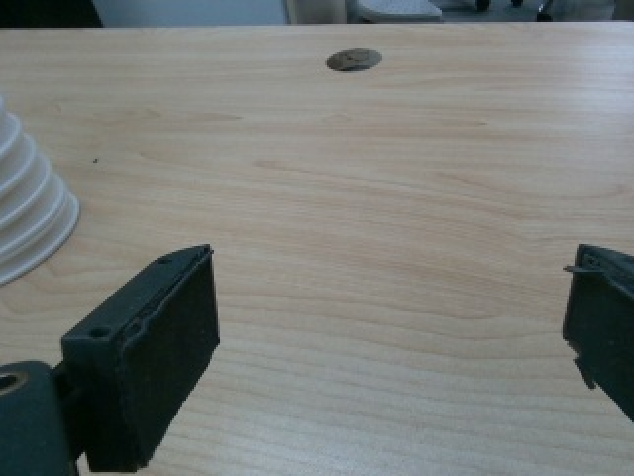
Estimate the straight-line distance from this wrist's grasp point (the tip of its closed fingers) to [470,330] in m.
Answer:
0.083

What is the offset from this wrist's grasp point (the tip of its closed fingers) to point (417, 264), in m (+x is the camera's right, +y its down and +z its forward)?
(0.029, 0.006, 0.091)

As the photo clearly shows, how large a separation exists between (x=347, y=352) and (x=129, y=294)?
116mm

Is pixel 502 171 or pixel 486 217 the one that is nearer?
pixel 486 217

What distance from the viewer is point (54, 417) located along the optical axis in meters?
0.055

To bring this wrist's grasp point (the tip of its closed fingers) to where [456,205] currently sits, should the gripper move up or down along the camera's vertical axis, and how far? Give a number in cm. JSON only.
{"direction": "up", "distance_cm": 2.4}

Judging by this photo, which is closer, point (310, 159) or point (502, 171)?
point (502, 171)

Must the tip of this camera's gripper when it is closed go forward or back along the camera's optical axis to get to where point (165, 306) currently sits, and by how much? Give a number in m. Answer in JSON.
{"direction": "back", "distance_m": 0.036}

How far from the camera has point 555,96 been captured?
0.287m

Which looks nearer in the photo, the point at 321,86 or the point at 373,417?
the point at 373,417

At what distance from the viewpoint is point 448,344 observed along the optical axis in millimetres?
171

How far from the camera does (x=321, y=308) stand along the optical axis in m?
0.194

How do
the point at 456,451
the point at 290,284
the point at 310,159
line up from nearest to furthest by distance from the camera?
the point at 456,451, the point at 290,284, the point at 310,159

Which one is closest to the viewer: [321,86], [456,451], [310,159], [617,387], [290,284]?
[617,387]

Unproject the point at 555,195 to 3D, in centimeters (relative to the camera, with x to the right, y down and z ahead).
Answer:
(12.8, -2.3, 22.0)

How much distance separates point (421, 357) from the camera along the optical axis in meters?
0.169

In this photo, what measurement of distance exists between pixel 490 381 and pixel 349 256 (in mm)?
86

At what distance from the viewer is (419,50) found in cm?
37.0

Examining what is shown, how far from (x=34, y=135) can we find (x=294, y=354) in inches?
11.93

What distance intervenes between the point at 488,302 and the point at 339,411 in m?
0.078

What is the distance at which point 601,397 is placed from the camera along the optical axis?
146 mm

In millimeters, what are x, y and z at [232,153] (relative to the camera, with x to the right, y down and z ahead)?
(-56, -56, 295)

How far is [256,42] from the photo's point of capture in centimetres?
43.3

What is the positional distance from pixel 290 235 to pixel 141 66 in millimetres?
303

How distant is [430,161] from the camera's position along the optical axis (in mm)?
256

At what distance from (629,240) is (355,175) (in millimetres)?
146

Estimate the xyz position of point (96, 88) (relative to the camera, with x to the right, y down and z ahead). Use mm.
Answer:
(-199, -136, 407)
